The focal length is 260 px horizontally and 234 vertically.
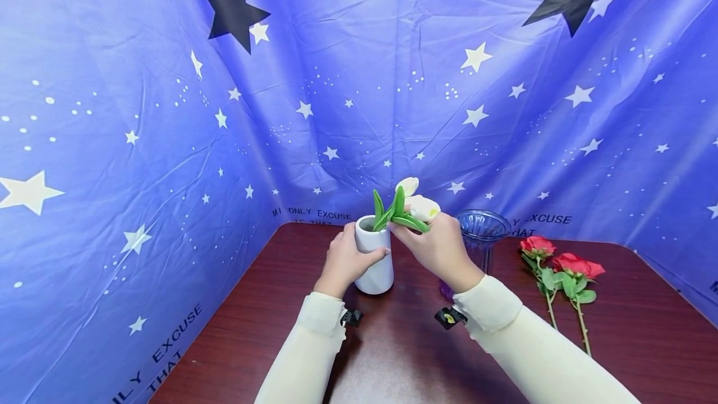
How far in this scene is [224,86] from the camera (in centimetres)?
59.2

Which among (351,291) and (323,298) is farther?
(351,291)

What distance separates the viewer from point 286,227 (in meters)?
0.879

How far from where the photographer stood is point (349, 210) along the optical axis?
811 millimetres

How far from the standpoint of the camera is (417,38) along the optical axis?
50.1cm

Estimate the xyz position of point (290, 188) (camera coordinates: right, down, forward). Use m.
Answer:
(-0.182, -0.045, 0.799)

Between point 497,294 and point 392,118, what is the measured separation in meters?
0.441

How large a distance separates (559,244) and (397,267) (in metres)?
0.470

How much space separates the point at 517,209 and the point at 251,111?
746mm

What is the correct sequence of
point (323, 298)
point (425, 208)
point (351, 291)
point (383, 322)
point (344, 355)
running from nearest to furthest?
point (425, 208) < point (323, 298) < point (344, 355) < point (383, 322) < point (351, 291)

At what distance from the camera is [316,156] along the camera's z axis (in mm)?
722

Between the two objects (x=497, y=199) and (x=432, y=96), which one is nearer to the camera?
(x=432, y=96)

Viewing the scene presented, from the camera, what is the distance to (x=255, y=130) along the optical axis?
66.9 centimetres

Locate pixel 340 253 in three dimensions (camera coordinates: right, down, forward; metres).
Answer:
(-0.018, 0.105, 0.486)

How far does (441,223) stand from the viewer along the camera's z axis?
1.237 ft

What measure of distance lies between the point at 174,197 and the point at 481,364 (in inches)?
24.12

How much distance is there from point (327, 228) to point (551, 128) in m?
0.667

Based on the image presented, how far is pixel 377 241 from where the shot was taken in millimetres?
517

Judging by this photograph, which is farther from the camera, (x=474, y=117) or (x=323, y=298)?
(x=474, y=117)

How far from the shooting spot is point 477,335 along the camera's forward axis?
345mm

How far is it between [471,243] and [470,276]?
0.155 metres

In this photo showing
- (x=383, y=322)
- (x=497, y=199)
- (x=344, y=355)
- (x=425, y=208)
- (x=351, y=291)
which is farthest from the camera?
(x=497, y=199)

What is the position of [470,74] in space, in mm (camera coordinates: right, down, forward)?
(237, -279, 520)
